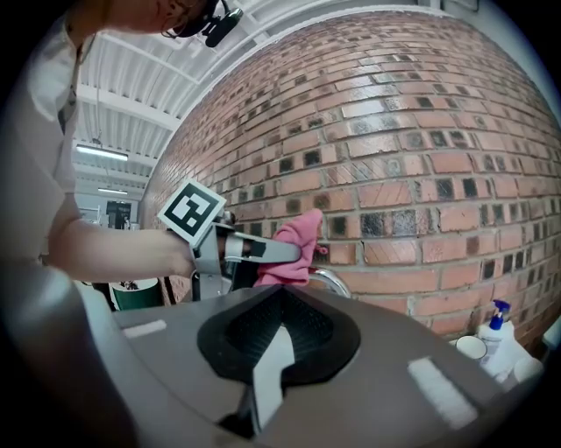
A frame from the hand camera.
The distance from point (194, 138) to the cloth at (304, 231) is 1.136 metres.
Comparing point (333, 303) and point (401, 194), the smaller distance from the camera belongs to point (333, 303).
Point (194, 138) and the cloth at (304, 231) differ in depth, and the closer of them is the cloth at (304, 231).
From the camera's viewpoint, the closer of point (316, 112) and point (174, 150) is point (316, 112).
